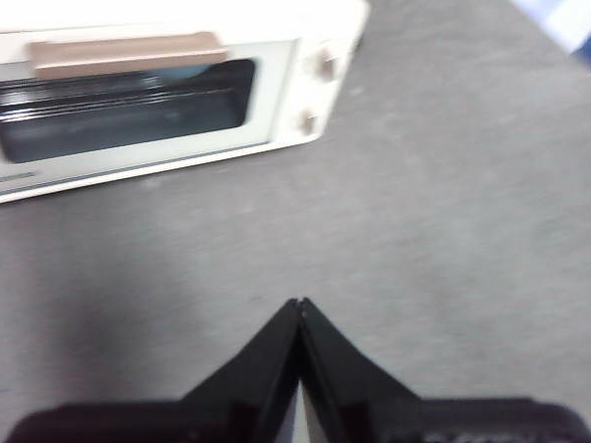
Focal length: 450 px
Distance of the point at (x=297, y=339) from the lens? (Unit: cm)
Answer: About 10.8 centimetres.
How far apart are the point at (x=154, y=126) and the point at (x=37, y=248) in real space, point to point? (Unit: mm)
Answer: About 158 millimetres.
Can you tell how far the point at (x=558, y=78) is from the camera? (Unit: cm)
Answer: About 83.7 centimetres.
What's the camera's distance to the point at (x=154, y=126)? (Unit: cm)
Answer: About 42.7 centimetres.
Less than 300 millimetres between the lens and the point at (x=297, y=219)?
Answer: No.
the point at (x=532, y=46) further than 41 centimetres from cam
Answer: Yes.
